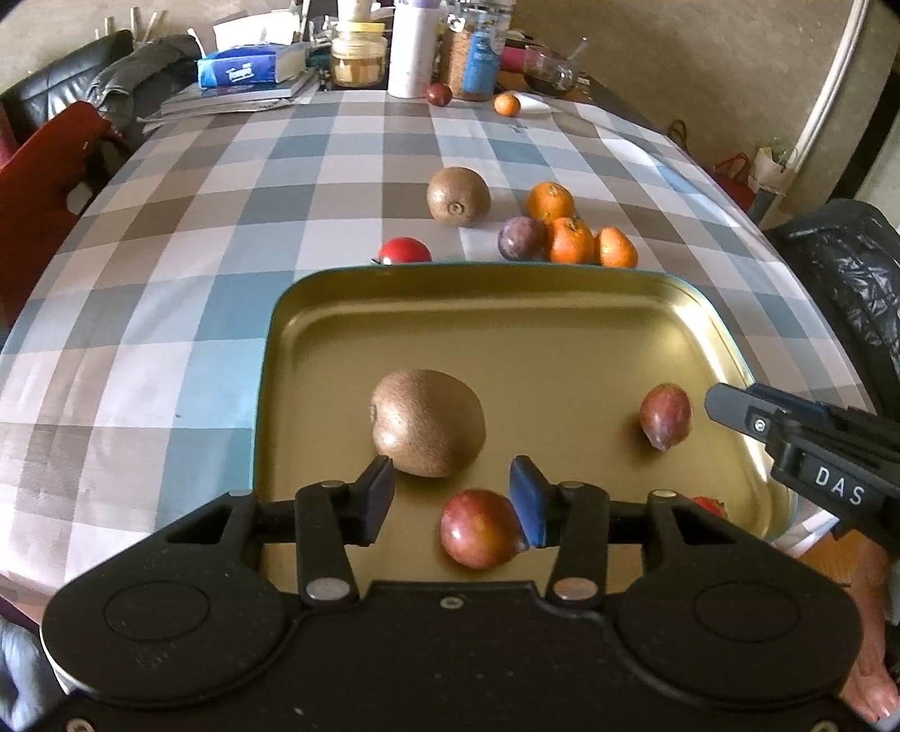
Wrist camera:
Is the brown kiwi at (426, 415)'s width under 8 cm? Return a boolean.
True

How far from the camera would you say the gold tray at (561, 352) is?
About 26.5 cm

What's the range from the camera to the white bottle at (414, 41)?
About 45.4 cm

